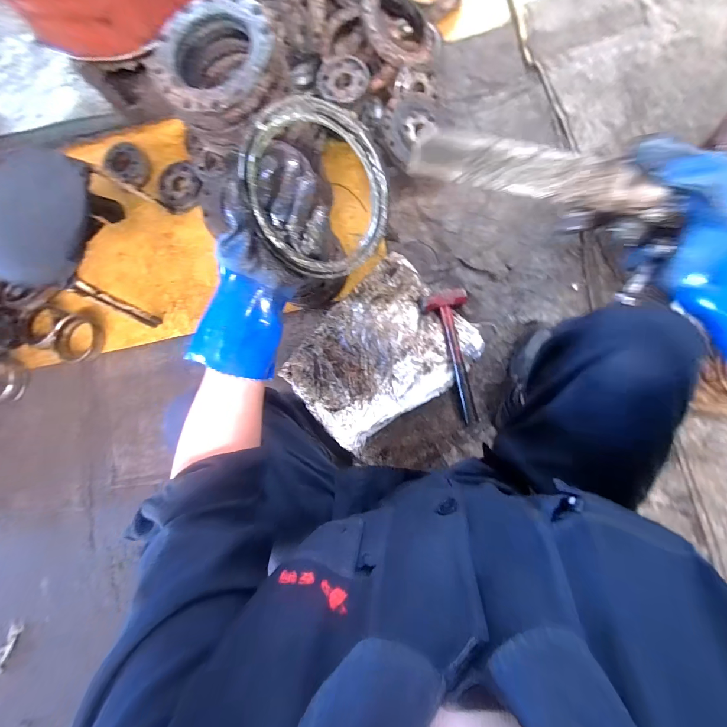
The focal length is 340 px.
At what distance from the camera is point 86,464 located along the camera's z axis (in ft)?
3.10

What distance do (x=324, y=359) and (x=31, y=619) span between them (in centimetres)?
112.9

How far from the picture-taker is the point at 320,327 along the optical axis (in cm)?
87.1

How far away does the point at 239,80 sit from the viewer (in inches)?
20.00

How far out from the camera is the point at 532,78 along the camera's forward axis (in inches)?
34.56

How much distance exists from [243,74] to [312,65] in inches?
19.44

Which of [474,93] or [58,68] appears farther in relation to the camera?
[58,68]

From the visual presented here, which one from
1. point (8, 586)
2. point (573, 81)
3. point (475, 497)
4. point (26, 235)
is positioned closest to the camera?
point (475, 497)

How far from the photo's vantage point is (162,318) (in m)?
0.94

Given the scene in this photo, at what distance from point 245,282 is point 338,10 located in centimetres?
96.0

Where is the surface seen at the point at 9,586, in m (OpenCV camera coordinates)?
(-1.019, 0.643, 0.979)

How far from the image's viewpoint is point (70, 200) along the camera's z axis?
27.64 inches

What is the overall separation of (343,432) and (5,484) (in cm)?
118.2

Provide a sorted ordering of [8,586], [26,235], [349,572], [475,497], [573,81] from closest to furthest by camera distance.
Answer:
[349,572] → [475,497] → [26,235] → [573,81] → [8,586]

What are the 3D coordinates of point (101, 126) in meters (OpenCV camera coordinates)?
(-0.804, -0.728, 1.045)

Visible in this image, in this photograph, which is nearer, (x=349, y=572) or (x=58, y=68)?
(x=349, y=572)

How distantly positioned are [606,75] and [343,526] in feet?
3.91

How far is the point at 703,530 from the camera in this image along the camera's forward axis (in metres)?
0.70

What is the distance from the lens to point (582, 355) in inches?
14.66

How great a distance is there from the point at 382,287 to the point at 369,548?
63.3 centimetres

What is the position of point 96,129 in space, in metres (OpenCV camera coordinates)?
(-0.816, -0.715, 1.038)

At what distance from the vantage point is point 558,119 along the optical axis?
85.7 centimetres
